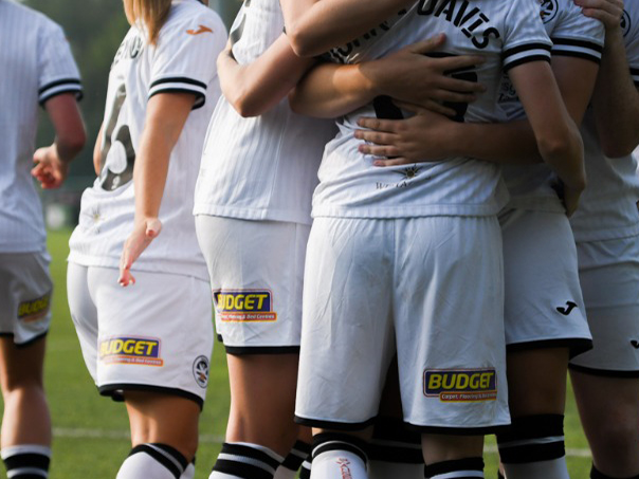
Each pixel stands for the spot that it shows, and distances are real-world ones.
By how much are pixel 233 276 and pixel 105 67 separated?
5573 centimetres

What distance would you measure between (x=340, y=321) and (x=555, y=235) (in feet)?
1.66

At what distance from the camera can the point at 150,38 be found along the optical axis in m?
4.33

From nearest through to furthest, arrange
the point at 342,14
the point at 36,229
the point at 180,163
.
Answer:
the point at 342,14
the point at 180,163
the point at 36,229

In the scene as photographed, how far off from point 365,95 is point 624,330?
84 cm

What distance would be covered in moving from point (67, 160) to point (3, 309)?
0.50 m

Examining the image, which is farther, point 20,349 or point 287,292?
point 20,349

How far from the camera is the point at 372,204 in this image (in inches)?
140

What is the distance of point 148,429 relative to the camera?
4393mm

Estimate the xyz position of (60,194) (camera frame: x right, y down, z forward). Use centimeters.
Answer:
(-682, -120, 4602)

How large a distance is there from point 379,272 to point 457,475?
0.46 m

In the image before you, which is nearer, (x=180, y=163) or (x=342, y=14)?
(x=342, y=14)

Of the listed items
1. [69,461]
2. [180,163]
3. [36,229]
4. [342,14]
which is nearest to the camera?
[342,14]

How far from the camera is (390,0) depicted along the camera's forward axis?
347 centimetres

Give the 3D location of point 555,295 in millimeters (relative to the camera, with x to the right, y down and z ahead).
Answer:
(498, 118, 3632)

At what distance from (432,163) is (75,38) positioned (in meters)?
59.6

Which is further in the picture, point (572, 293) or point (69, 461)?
point (69, 461)

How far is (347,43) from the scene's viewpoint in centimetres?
358

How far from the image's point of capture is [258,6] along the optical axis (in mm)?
3863

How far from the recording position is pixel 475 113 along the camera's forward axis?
3595 millimetres

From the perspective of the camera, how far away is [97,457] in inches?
304

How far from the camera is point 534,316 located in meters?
3.62

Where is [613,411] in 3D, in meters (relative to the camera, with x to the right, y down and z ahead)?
(0.68, 0.40, 4.00)
